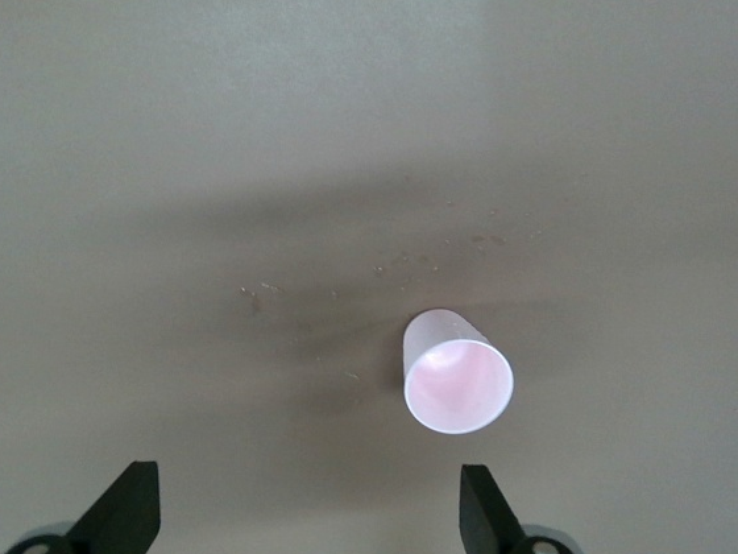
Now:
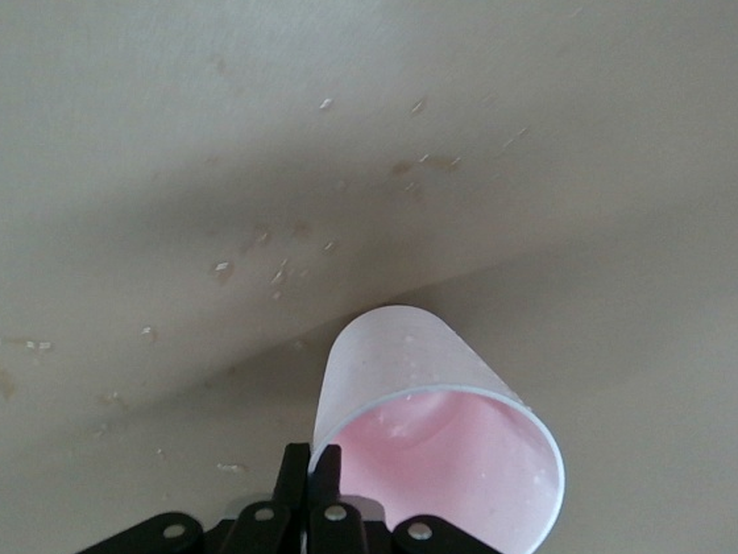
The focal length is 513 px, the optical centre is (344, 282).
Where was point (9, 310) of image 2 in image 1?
[273, 273]
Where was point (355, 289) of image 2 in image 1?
[441, 295]
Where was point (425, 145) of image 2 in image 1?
[490, 233]
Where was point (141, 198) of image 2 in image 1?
[352, 232]
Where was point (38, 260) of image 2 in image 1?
[295, 252]
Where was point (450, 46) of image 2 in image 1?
[512, 190]
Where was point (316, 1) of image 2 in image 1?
[456, 161]
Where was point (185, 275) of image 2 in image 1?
[361, 272]
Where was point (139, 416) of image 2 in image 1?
[316, 339]
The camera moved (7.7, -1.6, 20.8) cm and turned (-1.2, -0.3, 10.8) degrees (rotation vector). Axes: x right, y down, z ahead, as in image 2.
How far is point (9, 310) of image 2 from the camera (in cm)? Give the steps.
In image 1: (273, 273)
Lens distortion: small
Without the rotation = (273, 273) rotated by (1.2, 0.3, -10.8) degrees = (274, 276)
Parallax in x = 274 - 9 = 265 px
Pixels from centre = 274 - 344 = -70 px
Depth = (focal length × move right - pixels from centre × move ahead) / parallax = (513 × 7.7 - (-70) × 20.8) / 265 = (3950.1 - (-1456)) / 265 = 5406.1 / 265 = 20.4 cm
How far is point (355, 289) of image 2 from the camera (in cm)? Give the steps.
In image 1: (441, 295)
Lens distortion: small
Without the rotation = (441, 295) rotated by (1.2, 0.3, -10.8) degrees = (443, 266)
Parallax in x = 443 - 355 = 88 px
Pixels from centre = 443 - 344 = 99 px
Depth = (focal length × move right - pixels from centre × move ahead) / parallax = (513 × 7.7 - 99 × 20.8) / 88 = (3950.1 - 2059.2) / 88 = 1890.9 / 88 = 21.5 cm
